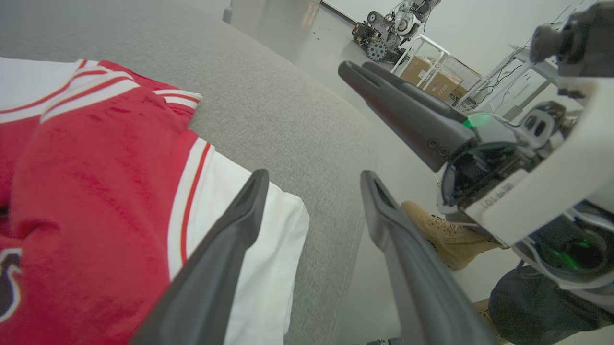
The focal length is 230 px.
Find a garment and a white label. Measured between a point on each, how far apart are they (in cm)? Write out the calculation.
Garment: pixel (124, 187), depth ≈ 12.6 cm
White label: pixel (478, 207), depth ≈ 10.2 cm
Offset in the image plane ≈ 17.6 cm
Depth offset = 12.6 − 10.2 = 2.4 cm
Distance = √(offset in the image plane² + depth offset²) = √(17.6² + 2.4²) = 17.8 cm
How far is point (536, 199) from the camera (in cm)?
8.7
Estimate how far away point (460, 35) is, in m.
2.882
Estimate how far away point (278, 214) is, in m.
0.182
